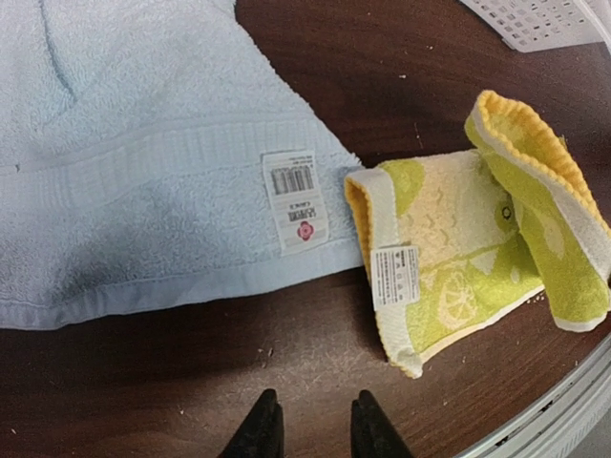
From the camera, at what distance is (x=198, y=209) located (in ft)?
0.424

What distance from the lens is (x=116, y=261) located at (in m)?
0.124

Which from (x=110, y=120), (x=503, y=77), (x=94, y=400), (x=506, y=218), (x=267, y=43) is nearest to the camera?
(x=110, y=120)

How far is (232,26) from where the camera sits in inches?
5.34

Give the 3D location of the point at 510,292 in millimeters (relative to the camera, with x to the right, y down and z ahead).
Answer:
(144, 39, 203)

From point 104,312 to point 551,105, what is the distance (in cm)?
42.0

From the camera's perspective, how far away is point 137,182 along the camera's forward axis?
4.51 inches

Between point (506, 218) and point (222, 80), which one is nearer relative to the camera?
point (222, 80)

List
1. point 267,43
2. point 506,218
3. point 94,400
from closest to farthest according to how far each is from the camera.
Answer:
1. point 94,400
2. point 267,43
3. point 506,218

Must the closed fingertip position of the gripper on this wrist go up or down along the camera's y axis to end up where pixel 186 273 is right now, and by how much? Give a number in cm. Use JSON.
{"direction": "up", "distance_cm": 3.7}

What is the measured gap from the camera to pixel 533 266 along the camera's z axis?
0.207m

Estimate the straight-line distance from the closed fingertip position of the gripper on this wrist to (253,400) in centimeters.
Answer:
7.8

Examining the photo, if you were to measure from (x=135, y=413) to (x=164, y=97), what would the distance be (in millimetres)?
155

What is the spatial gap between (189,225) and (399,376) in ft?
0.490

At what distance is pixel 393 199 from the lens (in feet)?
0.531

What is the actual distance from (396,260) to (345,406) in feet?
0.301

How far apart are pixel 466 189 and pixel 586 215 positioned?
0.097 m

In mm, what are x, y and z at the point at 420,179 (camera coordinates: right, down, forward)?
(60, -33, 172)

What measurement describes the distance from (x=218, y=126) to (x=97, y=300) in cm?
9.9

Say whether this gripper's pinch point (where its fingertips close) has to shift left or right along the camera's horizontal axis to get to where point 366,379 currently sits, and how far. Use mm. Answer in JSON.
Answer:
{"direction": "right", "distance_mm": 30}

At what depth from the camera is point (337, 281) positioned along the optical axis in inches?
6.82

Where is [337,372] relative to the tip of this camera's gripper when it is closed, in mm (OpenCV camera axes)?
(12, 22, 77)

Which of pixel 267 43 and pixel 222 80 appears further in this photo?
pixel 267 43

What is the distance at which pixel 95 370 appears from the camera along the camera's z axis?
0.427ft

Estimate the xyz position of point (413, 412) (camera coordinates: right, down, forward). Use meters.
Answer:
(0.066, 0.115, 0.185)

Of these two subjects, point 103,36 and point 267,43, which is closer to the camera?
point 103,36

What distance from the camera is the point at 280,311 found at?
0.533ft
